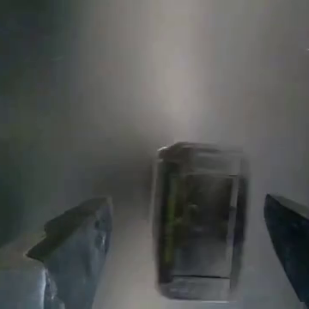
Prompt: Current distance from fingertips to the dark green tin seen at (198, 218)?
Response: Close to 0.8 centimetres.

